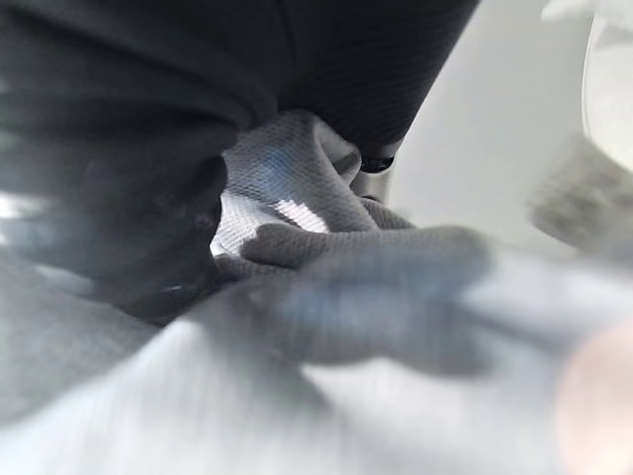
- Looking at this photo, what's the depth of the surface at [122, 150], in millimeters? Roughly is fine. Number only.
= 44
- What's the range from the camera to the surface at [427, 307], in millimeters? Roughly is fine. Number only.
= 69
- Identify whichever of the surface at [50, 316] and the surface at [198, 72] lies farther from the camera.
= surface at [50, 316]
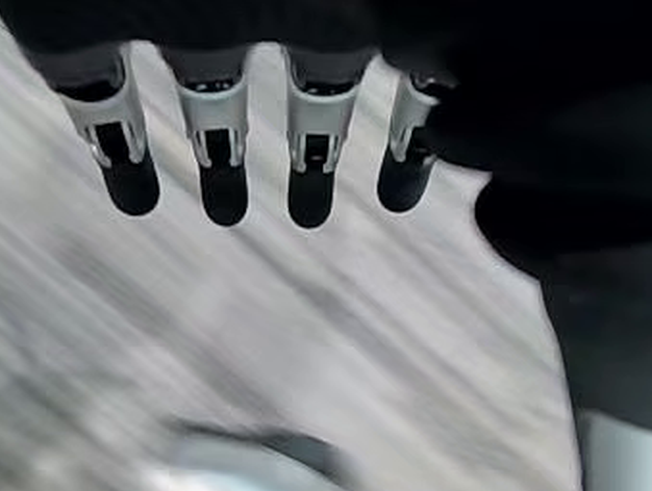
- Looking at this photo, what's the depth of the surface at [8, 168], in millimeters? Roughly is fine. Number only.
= 527
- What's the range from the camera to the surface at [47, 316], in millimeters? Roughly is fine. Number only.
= 512
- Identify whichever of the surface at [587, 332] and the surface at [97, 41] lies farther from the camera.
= surface at [97, 41]
